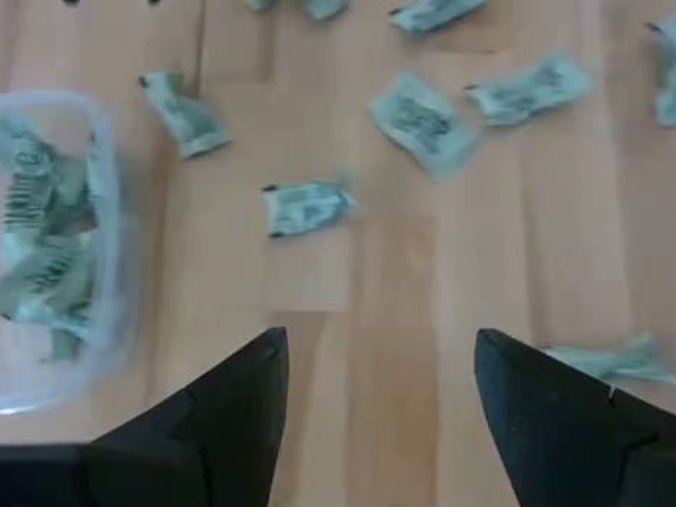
Along the approach direction, how far is the tub at pixel column 9, row 249 past the fingertips? Along the gripper's pointing direction, the tub at pixel column 9, row 249 lies ahead of the fingertips by 113 mm.
Estimate the left/right move needed to align the gripper with the tub at pixel column 9, row 249. Centering the tool tip on the tub at pixel column 9, row 249 calls for a sideways translation of 167 mm left.
